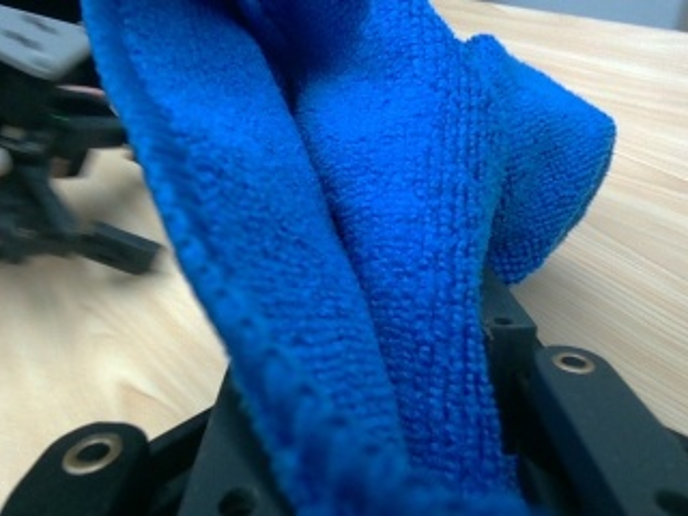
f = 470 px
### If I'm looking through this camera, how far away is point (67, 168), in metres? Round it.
About 0.30 metres.

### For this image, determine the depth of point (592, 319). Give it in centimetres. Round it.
Somewhere near 20 centimetres.

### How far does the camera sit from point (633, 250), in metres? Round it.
It's roughly 0.22 metres from the lens.

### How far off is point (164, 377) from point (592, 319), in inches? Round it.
That's roughly 8 inches.

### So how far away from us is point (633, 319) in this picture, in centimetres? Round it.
It's about 20 centimetres away.

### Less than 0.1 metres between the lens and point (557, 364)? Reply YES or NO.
YES

